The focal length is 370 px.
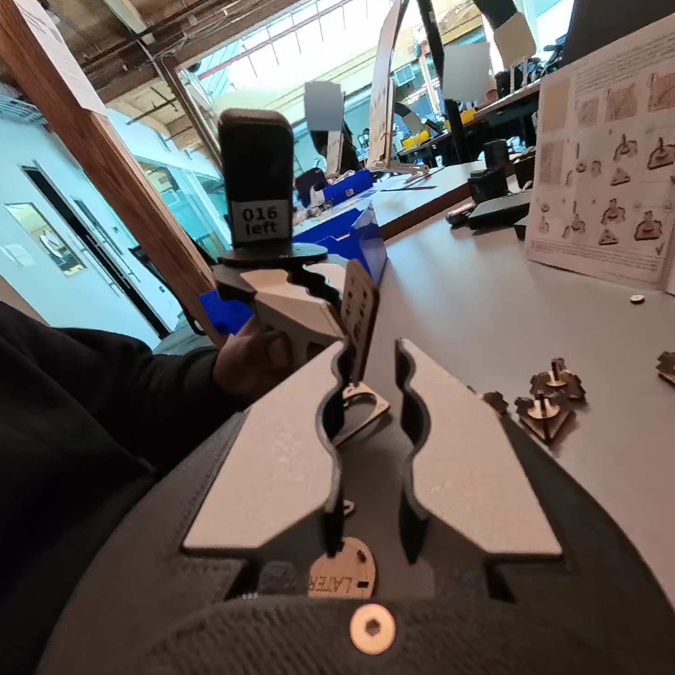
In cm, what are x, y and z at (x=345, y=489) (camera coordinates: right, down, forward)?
(0.7, 10.4, 24.1)

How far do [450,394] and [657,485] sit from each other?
134 millimetres

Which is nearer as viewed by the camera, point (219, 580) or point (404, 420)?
point (219, 580)

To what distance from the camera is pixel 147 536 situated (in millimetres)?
66

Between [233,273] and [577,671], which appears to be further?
[233,273]

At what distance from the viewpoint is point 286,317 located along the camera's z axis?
0.185 metres

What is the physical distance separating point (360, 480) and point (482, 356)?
145 millimetres

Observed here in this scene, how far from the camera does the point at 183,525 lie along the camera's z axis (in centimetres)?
6.7

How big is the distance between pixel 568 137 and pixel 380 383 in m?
0.280

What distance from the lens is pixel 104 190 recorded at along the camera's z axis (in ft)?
6.034

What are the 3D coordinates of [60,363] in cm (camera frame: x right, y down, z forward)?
(-25.2, 2.8, 37.0)

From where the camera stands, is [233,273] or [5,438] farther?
[5,438]

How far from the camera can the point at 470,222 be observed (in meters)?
0.579

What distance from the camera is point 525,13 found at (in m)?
4.989

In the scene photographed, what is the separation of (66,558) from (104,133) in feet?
6.448

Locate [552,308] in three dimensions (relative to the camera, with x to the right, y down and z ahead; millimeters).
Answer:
(191, -24, 308)

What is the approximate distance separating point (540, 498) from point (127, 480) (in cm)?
36.7

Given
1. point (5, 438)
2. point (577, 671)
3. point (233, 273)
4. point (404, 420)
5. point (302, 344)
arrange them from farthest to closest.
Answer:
point (5, 438), point (233, 273), point (302, 344), point (404, 420), point (577, 671)

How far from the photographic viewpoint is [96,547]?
0.853 ft

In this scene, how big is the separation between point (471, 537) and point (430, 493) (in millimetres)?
11

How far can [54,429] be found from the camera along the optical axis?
0.310 meters

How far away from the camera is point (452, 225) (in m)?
0.682

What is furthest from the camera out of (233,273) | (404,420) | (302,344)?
(233,273)
